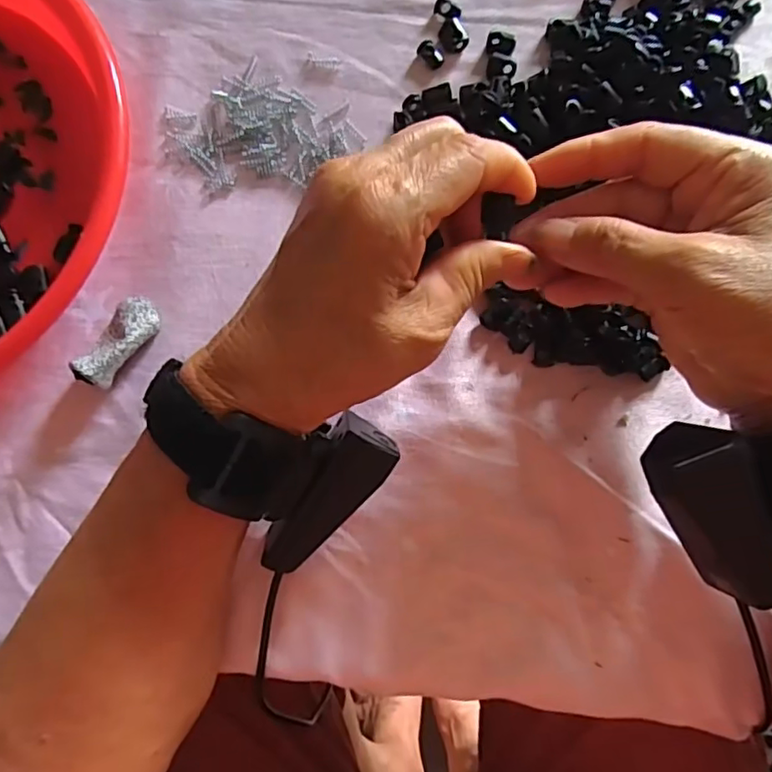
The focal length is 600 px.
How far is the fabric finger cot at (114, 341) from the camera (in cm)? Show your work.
Edges: (150, 300), (82, 381)
Physical size: about 5.0 cm
Size in the image = sqrt((150 - 82)^2 + (381 - 300)^2) = 106 px
Distance from the camera = focal length * physical size / size in the image = 600 * 5.0 / 106 = 28.3 cm
